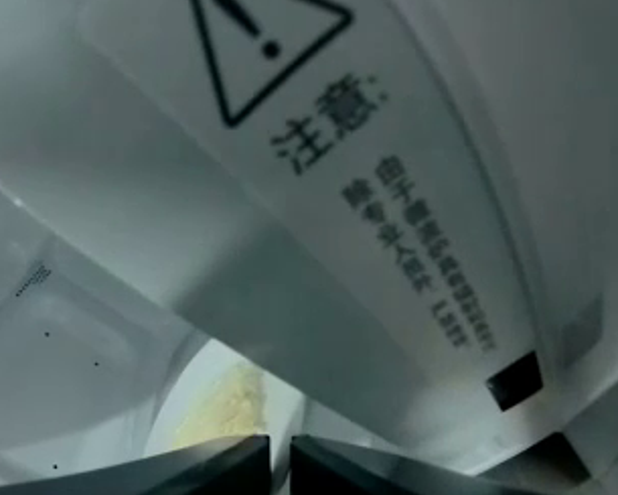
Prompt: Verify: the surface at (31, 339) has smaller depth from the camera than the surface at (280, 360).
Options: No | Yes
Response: No

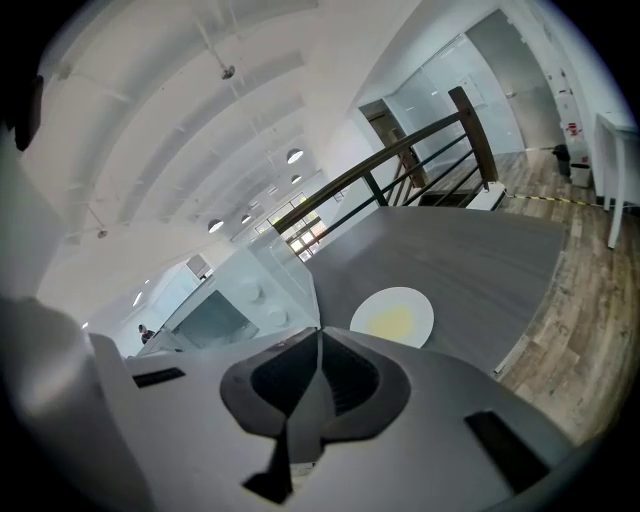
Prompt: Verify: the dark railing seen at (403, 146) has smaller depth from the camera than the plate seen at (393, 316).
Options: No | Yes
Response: No

